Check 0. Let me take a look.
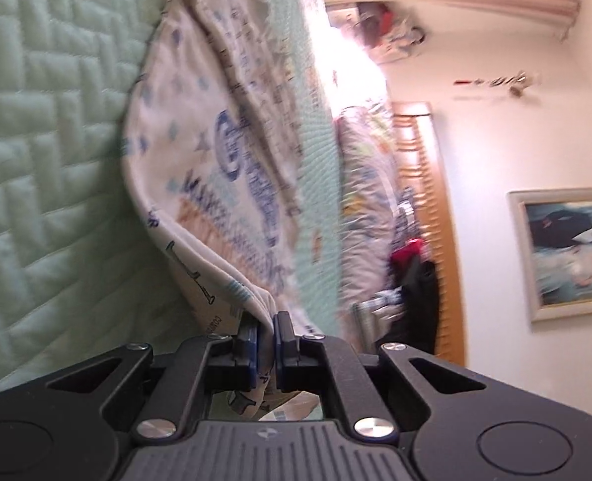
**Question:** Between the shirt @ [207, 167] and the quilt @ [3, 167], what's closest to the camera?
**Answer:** The quilt

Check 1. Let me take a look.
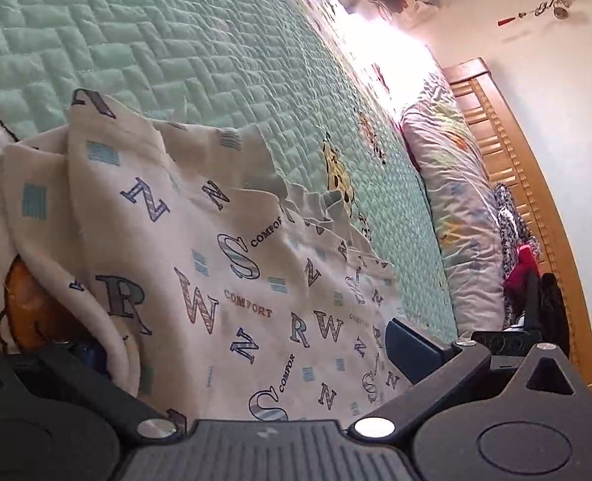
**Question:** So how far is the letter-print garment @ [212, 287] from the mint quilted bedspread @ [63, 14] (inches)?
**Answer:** 5.7in

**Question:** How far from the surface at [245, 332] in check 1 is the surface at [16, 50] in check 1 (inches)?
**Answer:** 6.1in

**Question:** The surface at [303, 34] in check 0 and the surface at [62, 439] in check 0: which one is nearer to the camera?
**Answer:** The surface at [62, 439] in check 0

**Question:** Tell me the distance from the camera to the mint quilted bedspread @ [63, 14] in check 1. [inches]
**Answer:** 4.8in

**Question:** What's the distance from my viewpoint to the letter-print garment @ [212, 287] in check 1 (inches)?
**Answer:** 6.0in

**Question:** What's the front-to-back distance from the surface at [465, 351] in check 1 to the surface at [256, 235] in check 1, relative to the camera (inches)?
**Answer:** 4.1in

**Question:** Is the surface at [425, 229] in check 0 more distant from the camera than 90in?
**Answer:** Nope

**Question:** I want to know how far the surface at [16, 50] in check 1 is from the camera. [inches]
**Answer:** 3.9in

